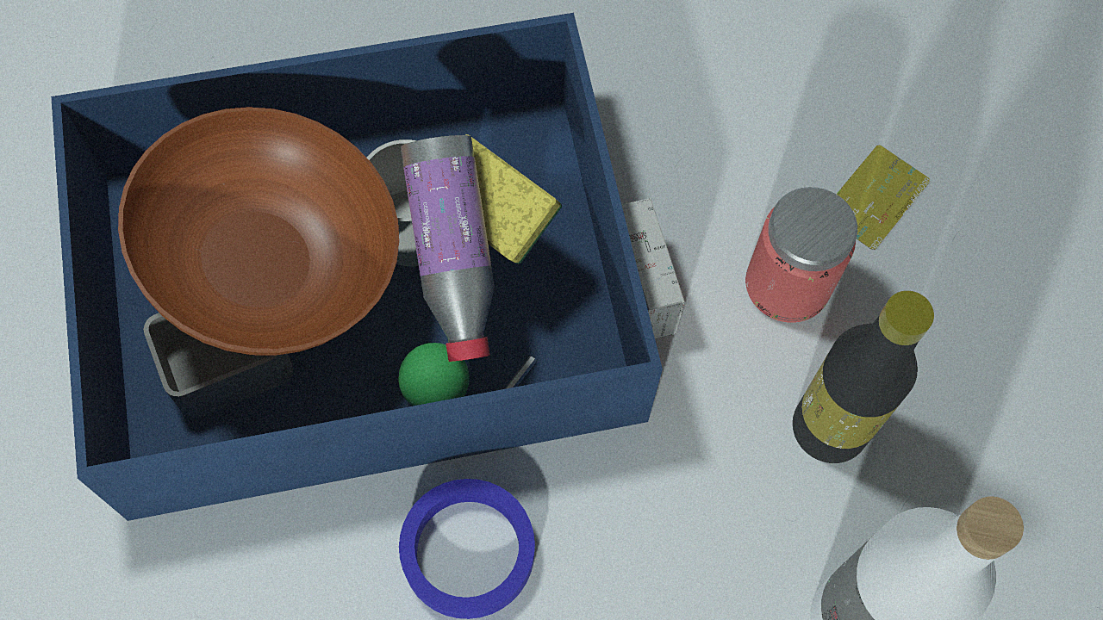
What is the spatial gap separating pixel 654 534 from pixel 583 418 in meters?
0.102

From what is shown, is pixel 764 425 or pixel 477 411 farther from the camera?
pixel 764 425

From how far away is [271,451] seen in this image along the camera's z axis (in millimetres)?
911

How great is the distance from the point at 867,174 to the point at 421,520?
1.545 ft

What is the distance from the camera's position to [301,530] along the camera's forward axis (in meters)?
0.992

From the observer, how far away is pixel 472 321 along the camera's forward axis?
0.936 m

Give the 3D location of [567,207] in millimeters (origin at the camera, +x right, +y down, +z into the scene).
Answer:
(13, -85, 1095)

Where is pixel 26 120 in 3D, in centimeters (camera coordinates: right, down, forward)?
(-44.4, -16.1, 112.2)

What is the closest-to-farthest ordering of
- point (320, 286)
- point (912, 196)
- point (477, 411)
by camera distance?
point (477, 411) < point (320, 286) < point (912, 196)

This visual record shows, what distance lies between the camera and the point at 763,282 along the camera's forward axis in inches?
40.21

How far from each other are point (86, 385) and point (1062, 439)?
0.729 metres

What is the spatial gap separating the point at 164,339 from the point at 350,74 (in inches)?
9.90

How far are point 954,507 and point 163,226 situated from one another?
2.053 ft

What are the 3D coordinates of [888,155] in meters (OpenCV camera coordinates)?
(0.285, -0.131, 1.121)

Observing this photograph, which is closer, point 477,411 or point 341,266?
point 477,411

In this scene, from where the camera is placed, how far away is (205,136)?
38.41 inches

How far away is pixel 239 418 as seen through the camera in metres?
1.021

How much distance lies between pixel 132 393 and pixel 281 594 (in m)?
0.199

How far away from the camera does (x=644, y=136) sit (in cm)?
112.6

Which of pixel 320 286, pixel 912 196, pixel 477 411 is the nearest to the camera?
pixel 477 411

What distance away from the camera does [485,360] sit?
1043 mm

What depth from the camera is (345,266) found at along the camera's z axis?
996 millimetres

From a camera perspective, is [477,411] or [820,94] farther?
[820,94]
